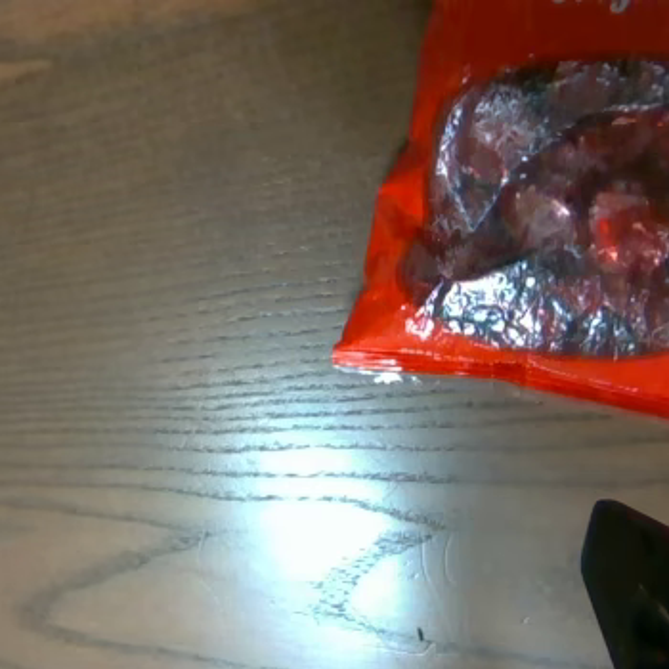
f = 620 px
> sideways + vertical offset from gripper axis to the red snack bag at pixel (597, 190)
Right: 8.3 cm; up: 4.3 cm
